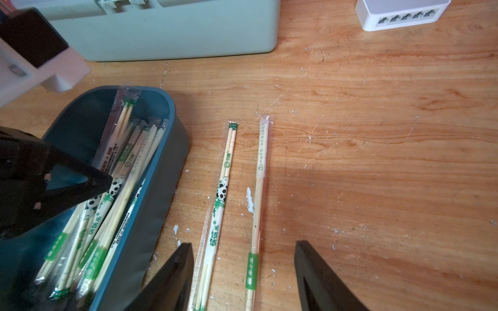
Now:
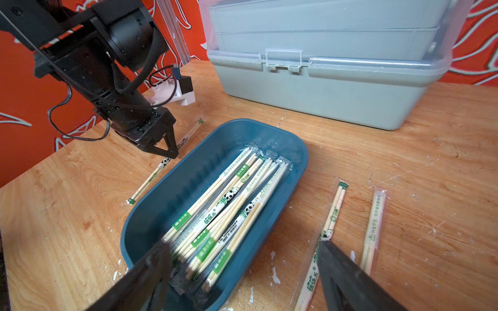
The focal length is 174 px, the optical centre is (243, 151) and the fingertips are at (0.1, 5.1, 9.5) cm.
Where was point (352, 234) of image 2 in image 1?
[246, 172]
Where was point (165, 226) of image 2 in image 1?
[35, 263]
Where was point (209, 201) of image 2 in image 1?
[90, 207]
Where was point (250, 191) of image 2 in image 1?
[136, 173]
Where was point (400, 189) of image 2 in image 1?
[282, 110]
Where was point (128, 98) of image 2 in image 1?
out of view
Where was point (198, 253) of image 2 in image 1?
[86, 272]
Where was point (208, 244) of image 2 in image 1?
[96, 256]
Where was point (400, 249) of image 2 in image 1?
[285, 167]
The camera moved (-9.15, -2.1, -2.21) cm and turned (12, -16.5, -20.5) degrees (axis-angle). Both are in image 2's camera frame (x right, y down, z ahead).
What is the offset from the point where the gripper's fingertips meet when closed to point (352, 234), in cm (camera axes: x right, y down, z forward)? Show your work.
Match in image 1: (246, 172)
Lens distortion: small
Corrected for the turn = (246, 172) rotated by (-12, 16.5, 20.5) degrees = (283, 221)
Disparity in x = 283 - 352 = -69 px
Pixels from centre = 283 - 243 = 40 px
Depth = (focal length * move right - pixels from centre * move ahead) / disparity = (174 * (-9.15) - 40 * (-2.21)) / (-69) = (-1592.1 - (-88.4)) / (-69) = -1503.7 / (-69) = 21.8 cm
Right of the camera ~ 13.7 cm
Down from the camera ~ 9.7 cm
From the fingertips = (right, down, depth) - fingertips = (13.7, 9.7, 21.8) - (0.1, 5.1, 9.5) = (13.6, 4.6, 12.3) cm
Would the fingertips close on that exact spot? no
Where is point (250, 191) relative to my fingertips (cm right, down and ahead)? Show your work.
Match in image 1: (136, 173)
Lens distortion: small
Corrected for the turn = (136, 173) rotated by (-12, 16.5, 20.5) degrees = (187, 178)
Disparity in x = 187 - 250 = -63 px
Pixels from centre = 187 - 243 = -56 px
Depth = (focal length * move right - pixels from centre * move ahead) / disparity = (174 * (-9.15) - (-56) * (-2.21)) / (-63) = (-1592.1 - 123.76) / (-63) = -1715.86 / (-63) = 27.2 cm
Right of the camera ~ 1.0 cm
Down from the camera ~ 5.8 cm
From the fingertips = (right, down, depth) - fingertips = (1.0, 5.8, 27.2) - (0.1, 5.1, 9.5) = (0.9, 0.7, 17.7) cm
Would the fingertips close on that exact spot? no
